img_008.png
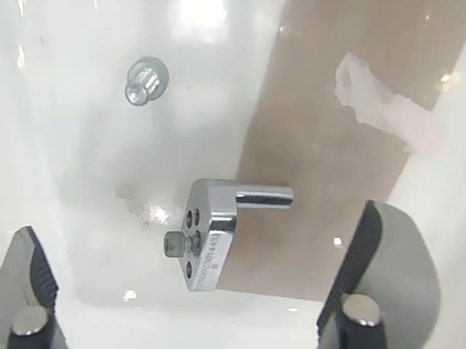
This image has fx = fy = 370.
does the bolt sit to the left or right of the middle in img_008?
left
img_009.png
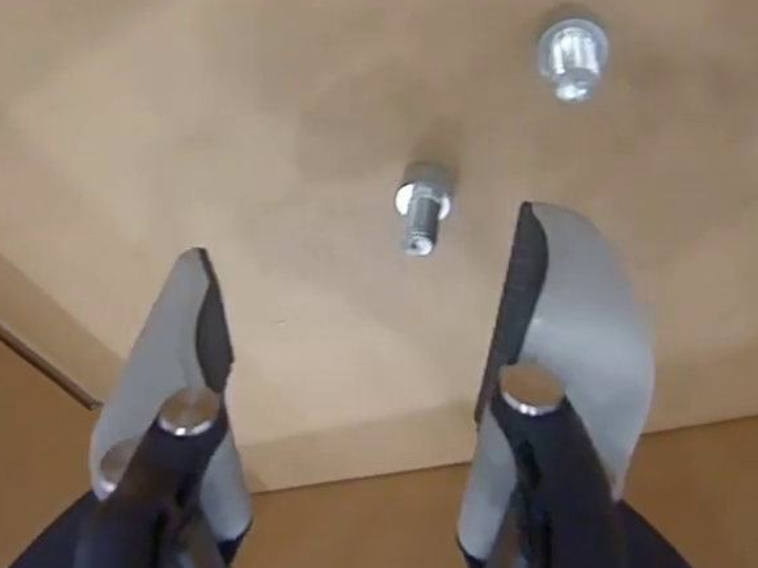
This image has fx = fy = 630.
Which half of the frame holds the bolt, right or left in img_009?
right
